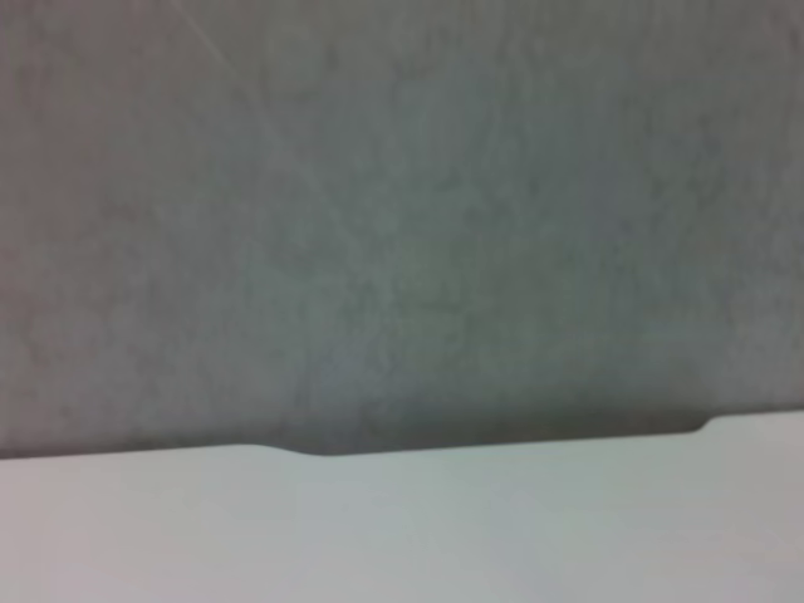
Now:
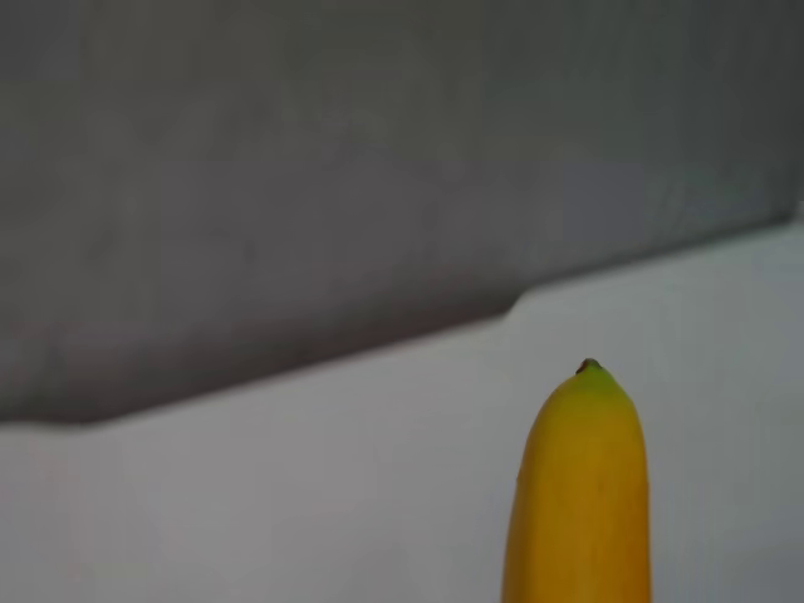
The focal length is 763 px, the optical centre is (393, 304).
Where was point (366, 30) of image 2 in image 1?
[595, 141]
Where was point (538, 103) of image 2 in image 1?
[737, 222]
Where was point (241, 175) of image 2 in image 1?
[476, 251]
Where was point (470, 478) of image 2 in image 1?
[679, 546]
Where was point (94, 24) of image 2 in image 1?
[391, 113]
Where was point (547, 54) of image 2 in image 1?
[748, 179]
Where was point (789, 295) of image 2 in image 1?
out of view
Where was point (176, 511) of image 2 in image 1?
[403, 527]
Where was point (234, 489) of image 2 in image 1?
[452, 519]
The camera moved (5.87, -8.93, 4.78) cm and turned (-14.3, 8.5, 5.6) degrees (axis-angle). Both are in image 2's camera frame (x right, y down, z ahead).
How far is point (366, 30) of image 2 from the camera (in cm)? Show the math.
Match in image 1: (595, 141)
Lens distortion: small
Corrected for the turn = (595, 141) rotated by (14.3, -8.5, -5.6) degrees = (463, -82)
Disparity in y = -82 - 30 = -112 px
Pixels from centre = -82 - 304 = -386 px
Depth = (focal length · move down - pixels from centre · move ahead) / disparity = (763 · (-8.93) - (-386) · 4.78) / (-112) = (-6813.59 - (-1845.08)) / (-112) = -4968.51 / (-112) = 44.4 cm
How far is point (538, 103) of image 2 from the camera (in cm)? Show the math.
Match in image 1: (737, 222)
Lens distortion: small
Corrected for the turn = (737, 222) rotated by (14.3, -8.5, -5.6) degrees = (606, 1)
Disparity in y = 1 - 103 = -102 px
Pixels from centre = 1 - 304 = -303 px
Depth = (focal length · move down - pixels from centre · move ahead) / disparity = (763 · (-8.93) - (-303) · 4.78) / (-102) = (-6813.59 - (-1448.34)) / (-102) = -5365.25 / (-102) = 52.6 cm
